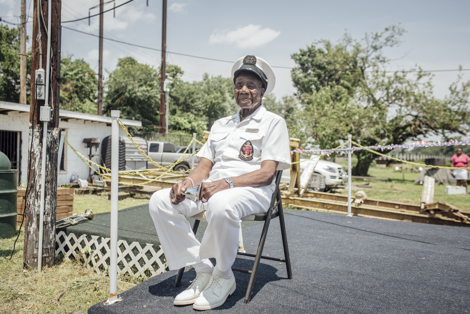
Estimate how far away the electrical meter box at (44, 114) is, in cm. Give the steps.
Edge pixels: (45, 106), (45, 121)
Actual span: about 16.0 cm
Apparent span = 121 - 106 = 15 px
Focal length: about 310 px
Distance = focal length * actual span / apparent span = 310 * 16.0 / 15 = 330.7 cm
